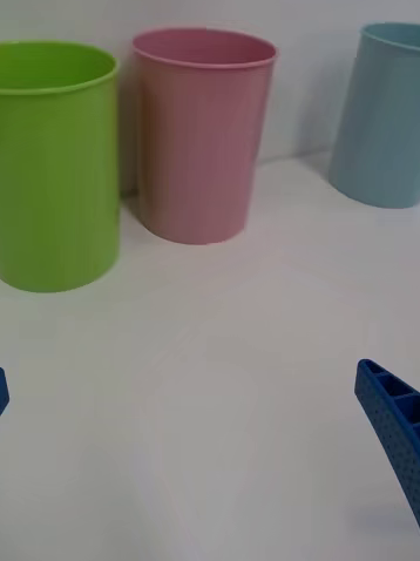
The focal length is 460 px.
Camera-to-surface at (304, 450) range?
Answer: 369 millimetres.
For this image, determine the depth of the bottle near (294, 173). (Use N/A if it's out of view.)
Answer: N/A
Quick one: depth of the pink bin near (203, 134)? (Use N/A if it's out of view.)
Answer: 487 millimetres.
